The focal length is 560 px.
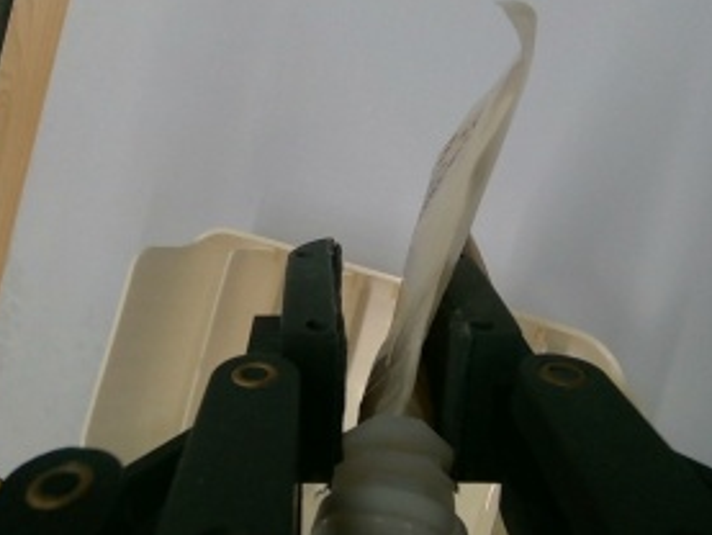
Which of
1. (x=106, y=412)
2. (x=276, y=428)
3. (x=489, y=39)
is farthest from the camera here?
(x=489, y=39)

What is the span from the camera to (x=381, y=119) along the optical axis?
32.8cm

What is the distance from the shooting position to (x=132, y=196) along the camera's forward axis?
379 millimetres

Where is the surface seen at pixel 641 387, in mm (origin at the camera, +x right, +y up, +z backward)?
(139, -58, -283)

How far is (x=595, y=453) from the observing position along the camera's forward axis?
0.199 feet

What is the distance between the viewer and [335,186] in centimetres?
33.5

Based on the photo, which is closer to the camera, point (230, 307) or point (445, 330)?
point (445, 330)

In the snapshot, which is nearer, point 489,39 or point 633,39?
point 633,39

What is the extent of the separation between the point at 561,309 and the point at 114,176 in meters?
0.304

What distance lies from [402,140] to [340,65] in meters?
0.062

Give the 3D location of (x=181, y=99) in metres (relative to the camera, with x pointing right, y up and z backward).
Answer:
(-0.119, 0.115, -0.370)

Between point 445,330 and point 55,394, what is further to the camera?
point 55,394

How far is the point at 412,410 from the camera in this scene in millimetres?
91

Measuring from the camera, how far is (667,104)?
284 mm

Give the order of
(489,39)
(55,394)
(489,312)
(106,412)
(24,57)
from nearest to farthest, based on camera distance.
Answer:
(489,312), (106,412), (489,39), (55,394), (24,57)

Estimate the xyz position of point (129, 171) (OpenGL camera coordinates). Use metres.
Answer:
(-0.159, 0.068, -0.380)

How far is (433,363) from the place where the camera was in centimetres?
9.3

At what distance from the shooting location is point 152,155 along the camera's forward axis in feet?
1.230

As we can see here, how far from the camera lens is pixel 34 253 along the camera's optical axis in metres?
0.404

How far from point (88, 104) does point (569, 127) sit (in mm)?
325

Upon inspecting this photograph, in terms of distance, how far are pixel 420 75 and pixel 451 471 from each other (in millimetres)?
278

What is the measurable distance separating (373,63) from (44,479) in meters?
0.312

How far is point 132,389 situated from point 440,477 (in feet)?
0.804
